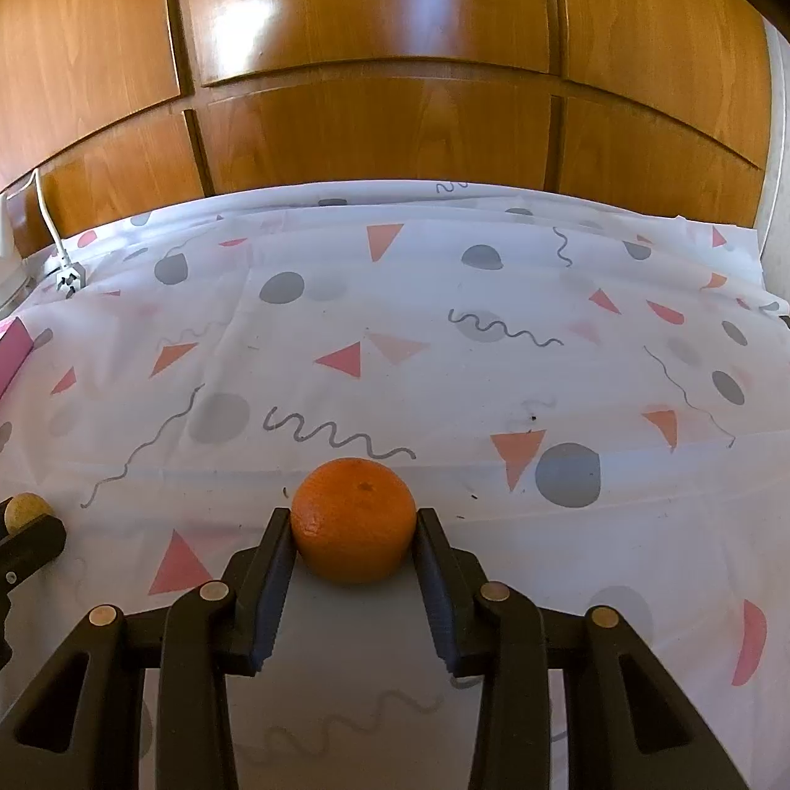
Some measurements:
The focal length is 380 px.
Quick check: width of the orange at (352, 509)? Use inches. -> approximately 1.4 in
